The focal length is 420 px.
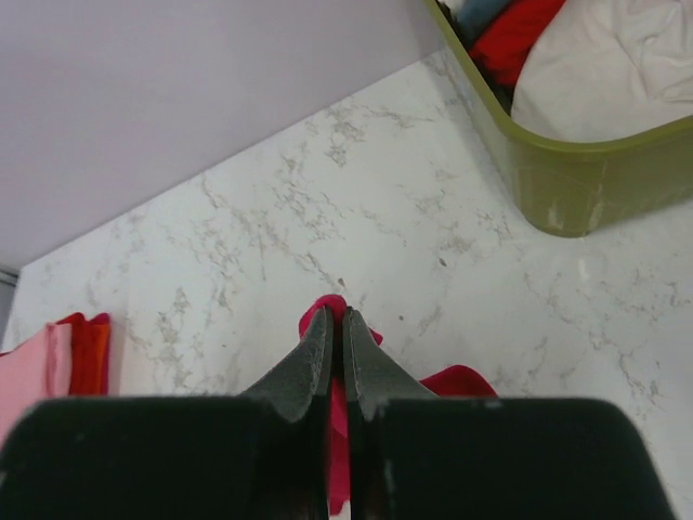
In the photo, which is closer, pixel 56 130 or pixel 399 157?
pixel 399 157

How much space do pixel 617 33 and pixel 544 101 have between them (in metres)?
0.09

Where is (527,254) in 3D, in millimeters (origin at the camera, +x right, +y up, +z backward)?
(197, 8, -453)

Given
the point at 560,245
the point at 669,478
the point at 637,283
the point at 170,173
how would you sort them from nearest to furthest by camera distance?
the point at 669,478, the point at 637,283, the point at 560,245, the point at 170,173

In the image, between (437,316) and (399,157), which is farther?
(399,157)

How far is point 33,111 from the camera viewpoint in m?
0.60

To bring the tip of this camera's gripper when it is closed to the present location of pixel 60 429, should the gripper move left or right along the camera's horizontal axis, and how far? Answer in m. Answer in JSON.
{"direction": "left", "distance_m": 0.020}

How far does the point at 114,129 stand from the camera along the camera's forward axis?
0.65 m

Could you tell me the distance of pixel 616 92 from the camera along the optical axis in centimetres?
43.1

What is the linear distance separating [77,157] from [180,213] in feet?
0.59

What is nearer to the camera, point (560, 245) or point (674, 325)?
point (674, 325)

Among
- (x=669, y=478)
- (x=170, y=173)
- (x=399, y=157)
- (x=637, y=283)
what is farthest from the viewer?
(x=170, y=173)

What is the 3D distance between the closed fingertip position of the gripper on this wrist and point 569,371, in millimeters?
331

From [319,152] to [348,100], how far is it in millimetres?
103

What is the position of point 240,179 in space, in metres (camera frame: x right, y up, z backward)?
(-0.173, 0.136, -0.706)

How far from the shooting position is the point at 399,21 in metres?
0.59

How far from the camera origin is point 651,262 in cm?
40.1

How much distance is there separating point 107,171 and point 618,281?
0.76m

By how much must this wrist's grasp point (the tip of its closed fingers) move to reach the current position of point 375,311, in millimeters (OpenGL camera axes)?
(38, -39, -351)

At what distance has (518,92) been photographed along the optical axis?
46.3 cm

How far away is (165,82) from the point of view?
0.60 m

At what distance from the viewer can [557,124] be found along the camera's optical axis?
1.478 ft

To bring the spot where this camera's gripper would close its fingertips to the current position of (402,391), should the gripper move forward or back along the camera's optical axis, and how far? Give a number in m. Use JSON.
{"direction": "back", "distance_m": 0.069}

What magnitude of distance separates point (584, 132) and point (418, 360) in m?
0.30

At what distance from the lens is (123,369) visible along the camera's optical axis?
63.2 centimetres

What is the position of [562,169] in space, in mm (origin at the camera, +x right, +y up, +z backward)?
(166, 70, -321)

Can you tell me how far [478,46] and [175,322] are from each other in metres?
0.54
